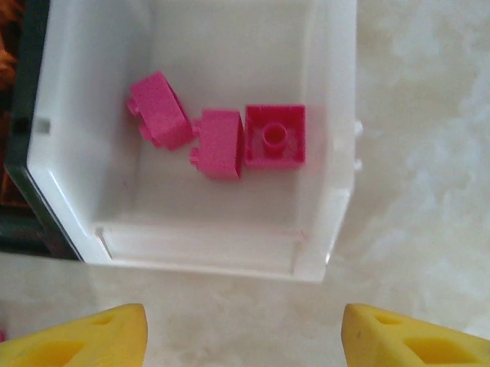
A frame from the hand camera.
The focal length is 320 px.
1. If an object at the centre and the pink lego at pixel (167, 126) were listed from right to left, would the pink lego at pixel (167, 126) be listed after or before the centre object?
After
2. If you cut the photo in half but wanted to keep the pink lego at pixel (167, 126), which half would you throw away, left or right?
Right
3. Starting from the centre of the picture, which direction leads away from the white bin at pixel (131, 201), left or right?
Right
